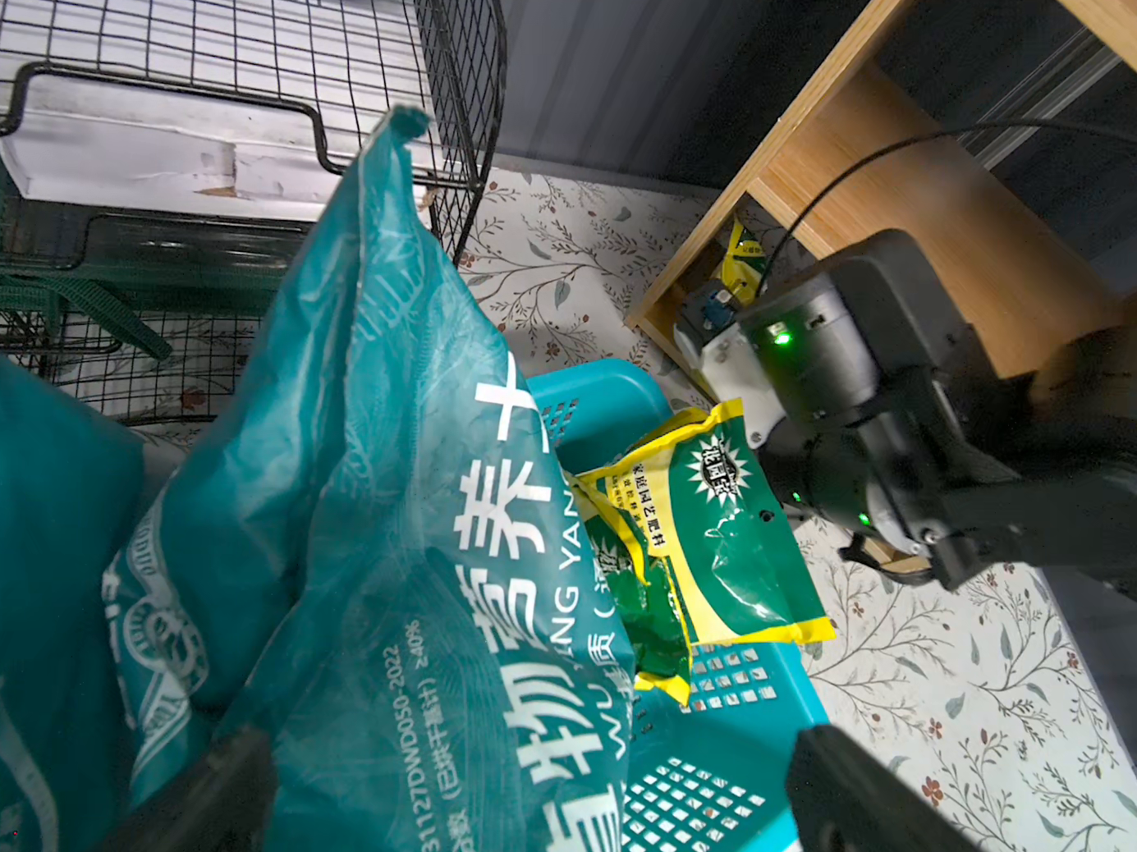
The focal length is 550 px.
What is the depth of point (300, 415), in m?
0.118
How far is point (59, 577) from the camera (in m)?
0.108
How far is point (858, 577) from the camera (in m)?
0.487
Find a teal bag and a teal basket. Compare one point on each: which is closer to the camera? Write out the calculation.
Teal bag: pixel (352, 478), depth ~ 12.5 cm
Teal basket: pixel (708, 817), depth ~ 29.6 cm
Comparison: 12.5 < 29.6
Closer: teal bag
